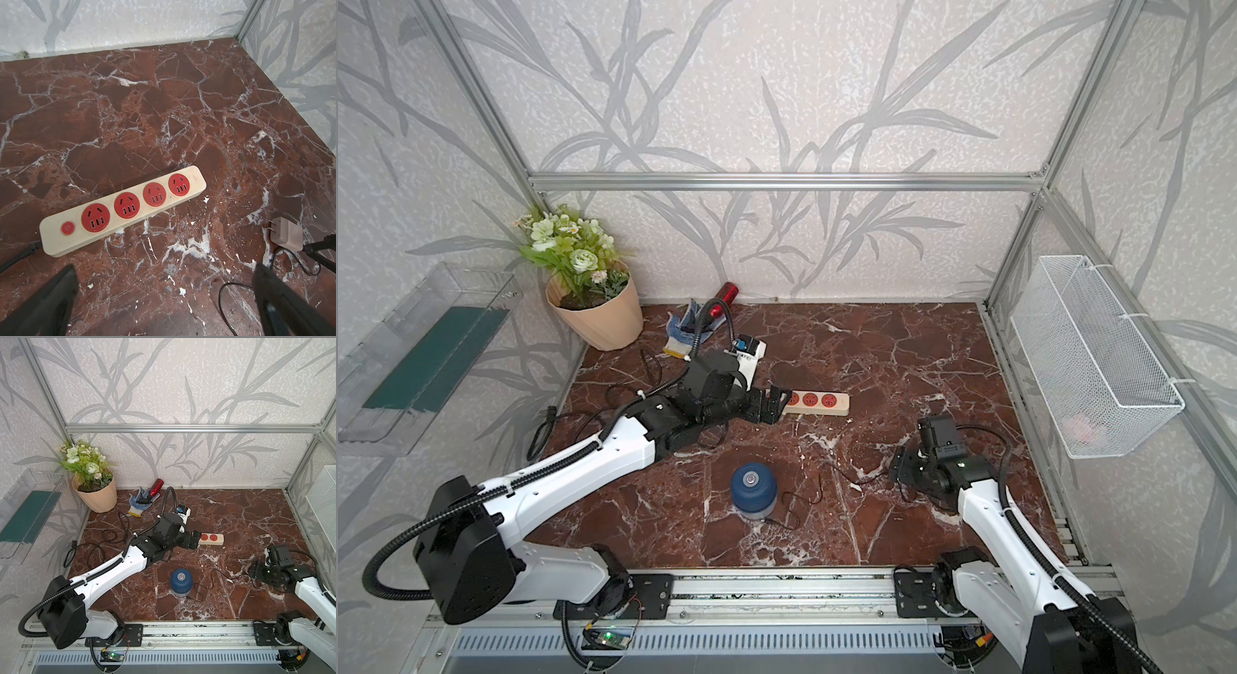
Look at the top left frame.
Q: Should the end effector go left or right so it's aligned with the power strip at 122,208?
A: Left
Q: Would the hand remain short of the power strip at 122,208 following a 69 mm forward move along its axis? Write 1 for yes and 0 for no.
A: 1
